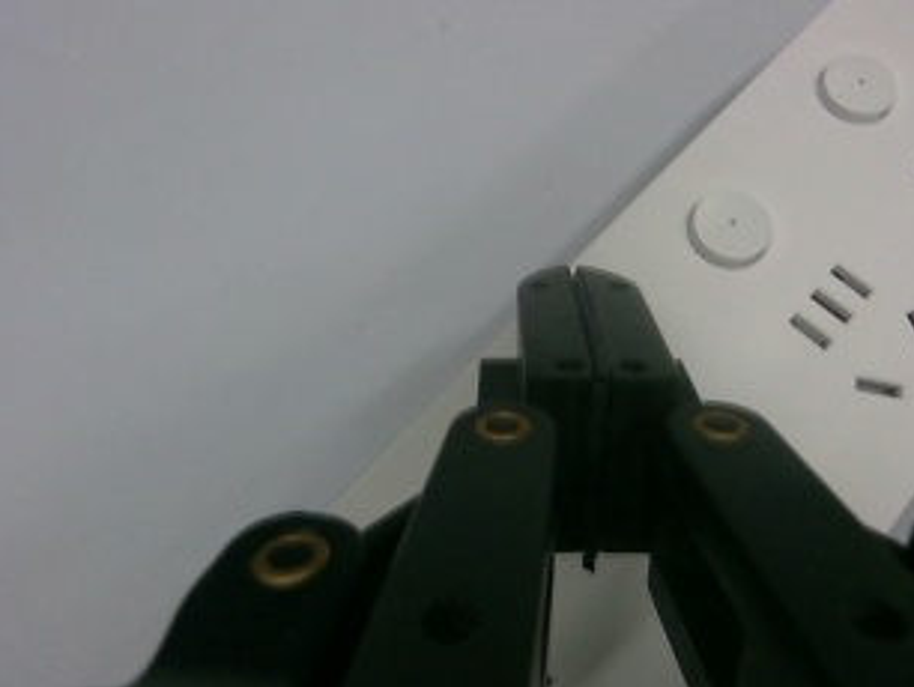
Using clock directions with 12 straight ahead, is the round button at (855, 82) nearer 3 o'clock or 9 o'clock for someone behind the camera facing the same way? -> 3 o'clock
To slide the power strip at (852, 246) toward the centre of the photo, which side of it should I push, left or right? -> right
Drag the power strip at (852, 246) horizontally toward the nearest side edge of the frame. Which of its sides is at the back, right or left? -> left
